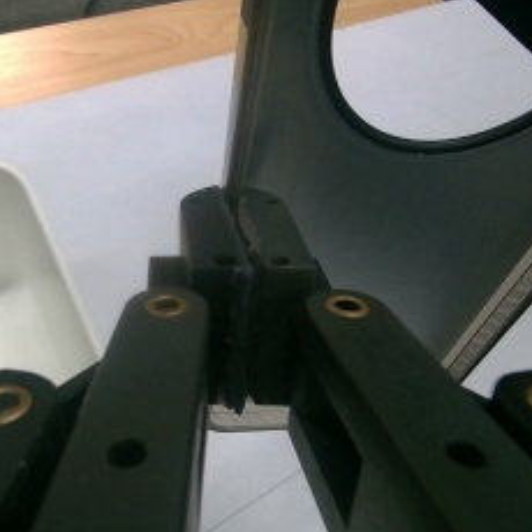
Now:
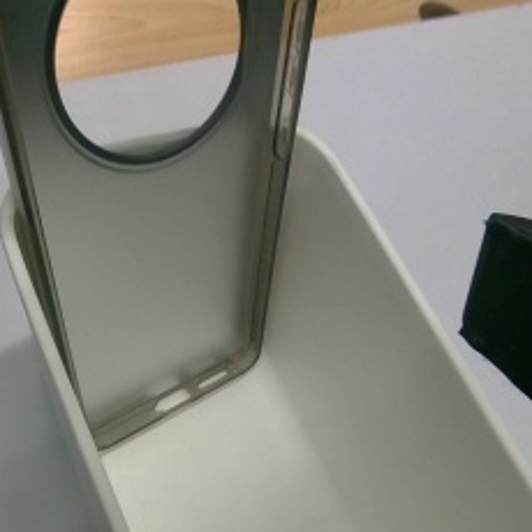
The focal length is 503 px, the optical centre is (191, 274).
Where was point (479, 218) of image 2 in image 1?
hidden
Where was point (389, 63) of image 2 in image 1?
[209, 90]
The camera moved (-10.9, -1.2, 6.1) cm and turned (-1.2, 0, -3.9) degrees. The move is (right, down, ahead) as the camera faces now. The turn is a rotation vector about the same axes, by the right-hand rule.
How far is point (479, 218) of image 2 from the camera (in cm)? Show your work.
Same point in image 1: hidden, so can't triangulate
Estimated depth ≈ 28.8 cm
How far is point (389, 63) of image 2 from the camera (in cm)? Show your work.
Same point in image 1: (209, 90)
Lens distortion: small
Corrected for the turn = (209, 90) rotated by (1.2, 0, 3.9) degrees = (222, 80)
Shift in x = 222 - 389 = -167 px
Pixels from centre = 222 - 191 = 31 px
Depth = (focal length · move right - pixels from centre · move ahead) / shift = (503 · (-10.9) - 31 · 6.1) / (-167) = (-5482.7 - 189.1) / (-167) = -5671.8 / (-167) = 34.0 cm
